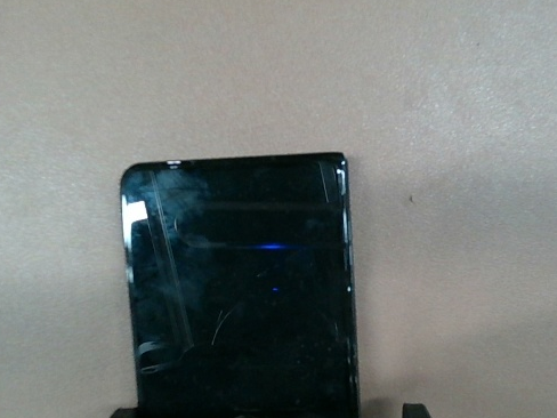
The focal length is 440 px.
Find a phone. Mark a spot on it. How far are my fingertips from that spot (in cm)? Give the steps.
Where the fingertips would meet: at (273, 414), depth ≈ 16.4 cm
Phone: at (241, 282), depth ≈ 13.7 cm
Forward = object depth - fingertip depth = 13.7 - 16.4 = -2.7 cm
Right of the fingertips ≈ -0.8 cm
Down from the fingertips ≈ -5.1 cm
Straight-line distance = √(forward² + right² + down²) = √((-2.7)² + (-0.8)² + (-5.1)²) = 5.8 cm
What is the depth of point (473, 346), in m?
0.152
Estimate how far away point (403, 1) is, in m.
0.143
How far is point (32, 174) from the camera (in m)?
0.140
